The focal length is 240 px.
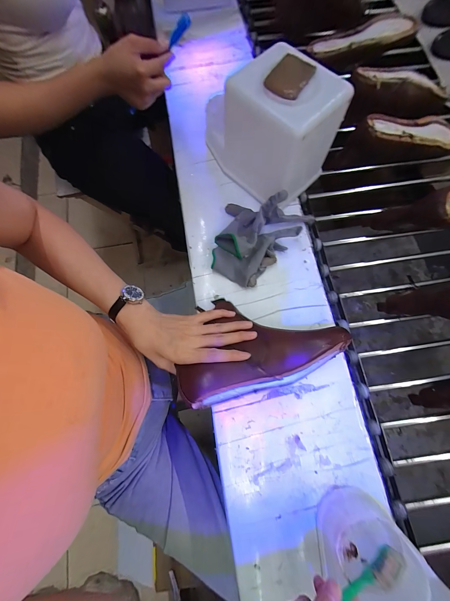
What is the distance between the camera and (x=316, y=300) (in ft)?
1.39

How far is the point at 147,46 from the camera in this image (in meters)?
0.40

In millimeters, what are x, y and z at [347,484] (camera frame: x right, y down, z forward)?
(181, 272, 344)

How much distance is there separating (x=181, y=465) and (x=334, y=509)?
282mm

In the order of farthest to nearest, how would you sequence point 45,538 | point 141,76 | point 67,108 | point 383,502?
point 67,108
point 141,76
point 383,502
point 45,538

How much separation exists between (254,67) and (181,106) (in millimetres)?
286

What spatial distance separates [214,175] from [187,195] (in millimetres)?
70

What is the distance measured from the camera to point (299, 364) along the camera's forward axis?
0.32 metres

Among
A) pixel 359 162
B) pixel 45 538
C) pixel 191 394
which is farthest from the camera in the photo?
pixel 359 162

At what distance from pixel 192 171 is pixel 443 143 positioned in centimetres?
53.0

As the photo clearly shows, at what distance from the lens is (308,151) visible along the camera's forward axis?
1.228ft

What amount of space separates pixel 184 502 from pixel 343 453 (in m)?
0.29

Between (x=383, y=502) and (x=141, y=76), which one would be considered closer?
(x=383, y=502)

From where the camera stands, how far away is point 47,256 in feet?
0.97

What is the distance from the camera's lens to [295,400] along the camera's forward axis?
1.237 feet

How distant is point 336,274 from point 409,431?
1.337ft

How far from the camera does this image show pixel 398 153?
1.706ft

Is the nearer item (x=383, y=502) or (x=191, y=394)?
(x=191, y=394)

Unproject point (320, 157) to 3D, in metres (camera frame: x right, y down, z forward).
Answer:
(0.177, -0.262, 0.438)

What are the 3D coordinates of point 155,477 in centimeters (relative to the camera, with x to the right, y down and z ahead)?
(-12.3, 31.6, 41.8)

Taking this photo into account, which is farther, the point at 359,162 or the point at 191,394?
the point at 359,162

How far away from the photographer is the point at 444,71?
2.179 feet

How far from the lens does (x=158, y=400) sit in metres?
0.38
